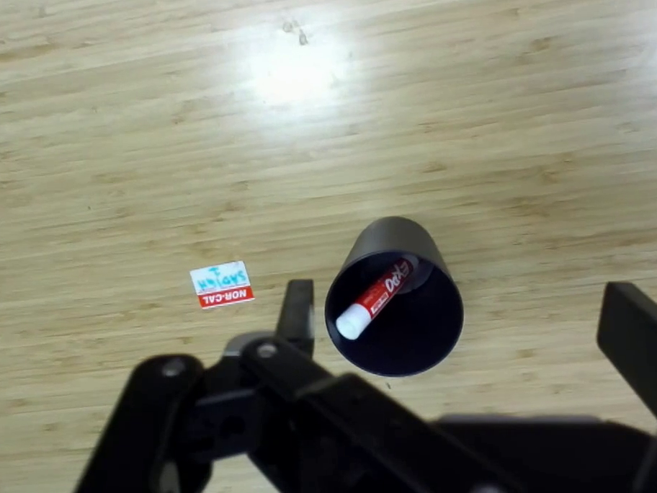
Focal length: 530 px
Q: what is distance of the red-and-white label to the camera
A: Depth: 470 mm.
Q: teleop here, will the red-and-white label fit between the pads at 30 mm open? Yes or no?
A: no
